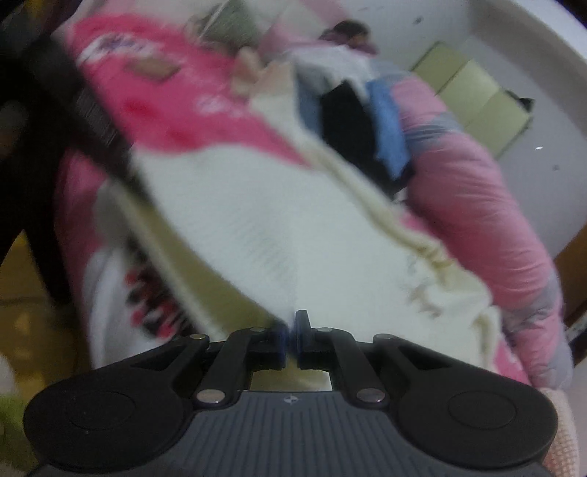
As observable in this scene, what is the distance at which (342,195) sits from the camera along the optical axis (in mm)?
431

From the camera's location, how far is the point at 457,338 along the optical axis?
12.15 inches

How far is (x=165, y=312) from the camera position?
0.142m

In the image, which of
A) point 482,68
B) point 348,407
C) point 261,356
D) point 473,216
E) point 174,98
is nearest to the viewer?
point 348,407

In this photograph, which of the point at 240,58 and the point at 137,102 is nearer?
the point at 137,102

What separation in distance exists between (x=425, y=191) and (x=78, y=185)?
0.787m

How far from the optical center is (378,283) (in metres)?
0.312

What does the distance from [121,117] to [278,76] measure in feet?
1.216

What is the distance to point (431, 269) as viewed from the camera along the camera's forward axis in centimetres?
49.0

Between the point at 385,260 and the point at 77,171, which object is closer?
the point at 77,171

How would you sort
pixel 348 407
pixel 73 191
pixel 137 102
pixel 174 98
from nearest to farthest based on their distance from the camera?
pixel 348 407 < pixel 73 191 < pixel 137 102 < pixel 174 98

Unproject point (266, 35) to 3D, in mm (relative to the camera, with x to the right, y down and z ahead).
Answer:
(-78, -670, 660)

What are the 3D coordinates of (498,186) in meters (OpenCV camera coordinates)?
(0.573, -0.177, 0.589)

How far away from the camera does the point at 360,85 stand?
60.0cm

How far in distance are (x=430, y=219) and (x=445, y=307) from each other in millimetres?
464

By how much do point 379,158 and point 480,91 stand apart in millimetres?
1846

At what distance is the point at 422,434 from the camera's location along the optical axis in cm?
4.1

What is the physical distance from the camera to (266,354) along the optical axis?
0.086 m

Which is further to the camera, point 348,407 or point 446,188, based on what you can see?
point 446,188

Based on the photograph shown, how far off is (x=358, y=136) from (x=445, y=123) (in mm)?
308

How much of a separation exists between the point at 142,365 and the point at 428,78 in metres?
2.518

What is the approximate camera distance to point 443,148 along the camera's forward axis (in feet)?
2.073

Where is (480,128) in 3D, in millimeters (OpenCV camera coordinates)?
(1487, -965, 1625)
